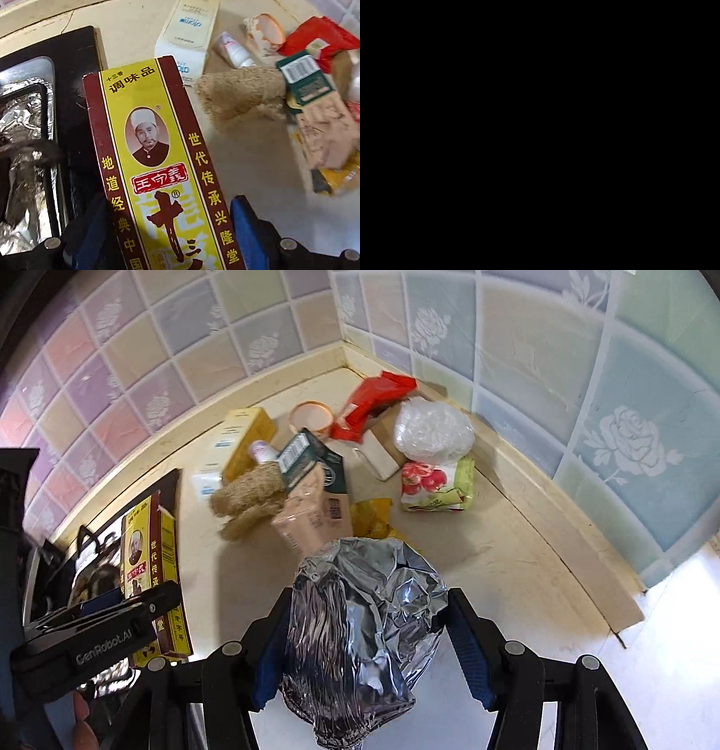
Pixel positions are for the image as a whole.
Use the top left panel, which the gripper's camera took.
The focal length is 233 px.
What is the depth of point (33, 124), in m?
0.197
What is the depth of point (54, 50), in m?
0.250
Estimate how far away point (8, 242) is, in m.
0.146
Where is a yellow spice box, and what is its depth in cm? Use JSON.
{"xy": [163, 184], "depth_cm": 11.8}
